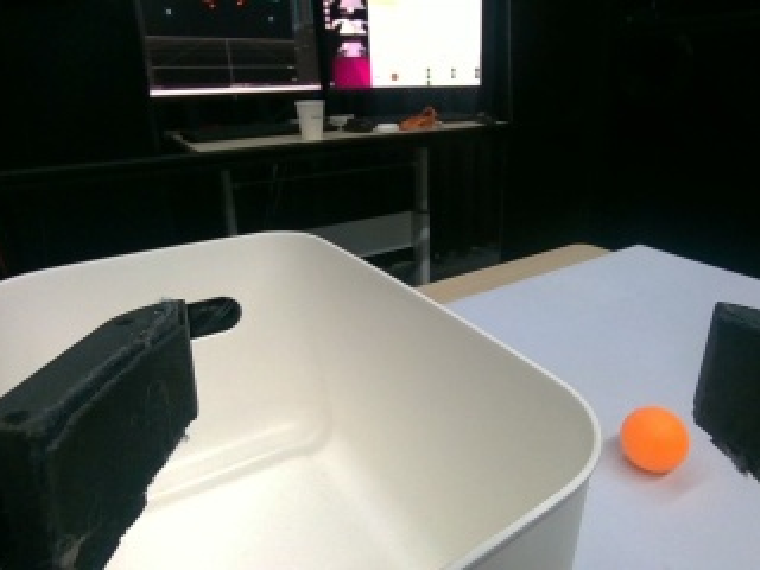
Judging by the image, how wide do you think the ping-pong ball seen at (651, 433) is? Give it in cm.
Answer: ~4 centimetres
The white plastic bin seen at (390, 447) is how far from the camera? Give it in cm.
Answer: ~29 centimetres
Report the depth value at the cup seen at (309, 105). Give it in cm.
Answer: ~141 centimetres
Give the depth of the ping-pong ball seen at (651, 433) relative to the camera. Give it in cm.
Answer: ~32 centimetres
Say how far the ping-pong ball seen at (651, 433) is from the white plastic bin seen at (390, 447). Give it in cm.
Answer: ~16 centimetres
